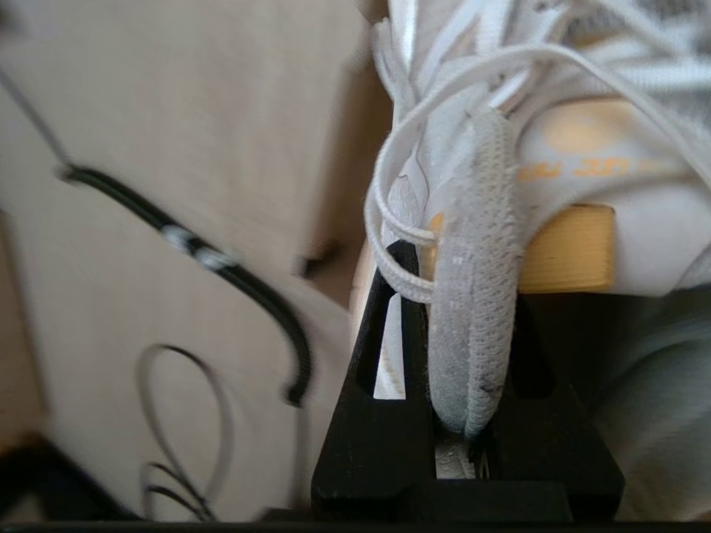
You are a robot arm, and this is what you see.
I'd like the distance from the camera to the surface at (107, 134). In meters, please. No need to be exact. 0.50 m
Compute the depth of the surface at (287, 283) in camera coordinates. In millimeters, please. 440 mm
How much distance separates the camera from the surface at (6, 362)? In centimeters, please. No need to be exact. 88 cm
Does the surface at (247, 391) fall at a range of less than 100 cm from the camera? yep
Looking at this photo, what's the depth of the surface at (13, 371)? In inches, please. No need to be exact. 35 in
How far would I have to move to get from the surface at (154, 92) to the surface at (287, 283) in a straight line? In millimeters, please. 207 mm
